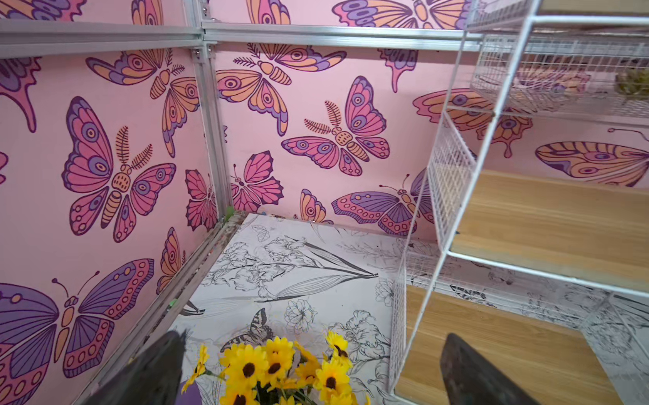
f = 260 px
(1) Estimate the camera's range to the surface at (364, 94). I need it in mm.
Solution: roughly 552 millimeters
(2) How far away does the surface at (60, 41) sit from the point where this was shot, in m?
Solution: roughly 0.277 meters
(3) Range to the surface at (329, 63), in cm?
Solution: roughly 53.4 centimeters
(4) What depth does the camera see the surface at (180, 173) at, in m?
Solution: roughly 0.548 meters
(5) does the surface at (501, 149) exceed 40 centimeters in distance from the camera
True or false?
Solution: true
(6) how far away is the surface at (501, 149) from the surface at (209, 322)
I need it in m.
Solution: roughly 0.645 meters
